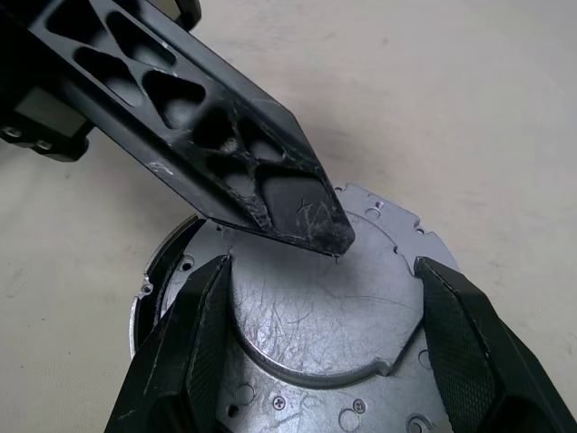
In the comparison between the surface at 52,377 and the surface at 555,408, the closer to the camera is the surface at 555,408.
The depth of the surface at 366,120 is 8.1 in.
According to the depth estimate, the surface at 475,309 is 3.0 in from the camera.
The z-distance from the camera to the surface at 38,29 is 2.9 in.
